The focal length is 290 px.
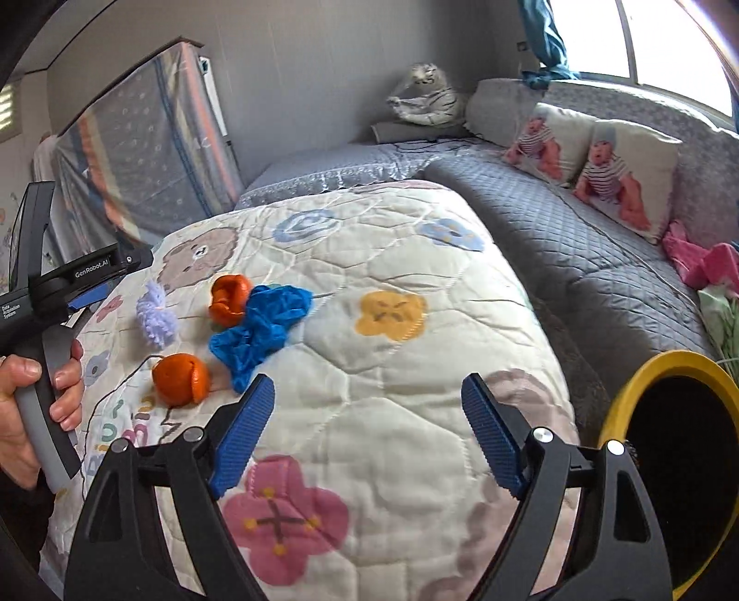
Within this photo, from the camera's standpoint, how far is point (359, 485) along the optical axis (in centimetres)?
13.4

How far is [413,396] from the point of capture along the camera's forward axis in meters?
0.17

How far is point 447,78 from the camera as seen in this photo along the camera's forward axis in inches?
65.30

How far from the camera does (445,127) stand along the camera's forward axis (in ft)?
5.59

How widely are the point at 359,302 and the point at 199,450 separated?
0.21m

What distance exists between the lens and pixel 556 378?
0.639 ft

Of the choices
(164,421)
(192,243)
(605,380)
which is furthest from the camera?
(192,243)

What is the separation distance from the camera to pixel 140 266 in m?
0.18

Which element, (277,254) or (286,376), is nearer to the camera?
(286,376)

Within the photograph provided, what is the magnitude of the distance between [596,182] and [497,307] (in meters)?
0.86

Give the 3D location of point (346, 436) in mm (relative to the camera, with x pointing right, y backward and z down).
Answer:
(-14, -161, 84)

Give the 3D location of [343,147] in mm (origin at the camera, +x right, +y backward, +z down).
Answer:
(-180, -1793, -1076)

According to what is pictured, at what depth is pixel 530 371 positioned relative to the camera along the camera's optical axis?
18.1cm

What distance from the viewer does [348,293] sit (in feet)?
0.91

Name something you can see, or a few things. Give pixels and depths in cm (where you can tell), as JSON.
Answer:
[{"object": "cartoon quilt", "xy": [393, 416], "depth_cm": 16.6}, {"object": "yellow-rimmed black bin", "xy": [670, 463]}]

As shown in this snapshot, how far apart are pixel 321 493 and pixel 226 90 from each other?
250.0 centimetres

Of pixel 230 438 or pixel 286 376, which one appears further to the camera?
pixel 286 376

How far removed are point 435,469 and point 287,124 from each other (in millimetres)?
2353
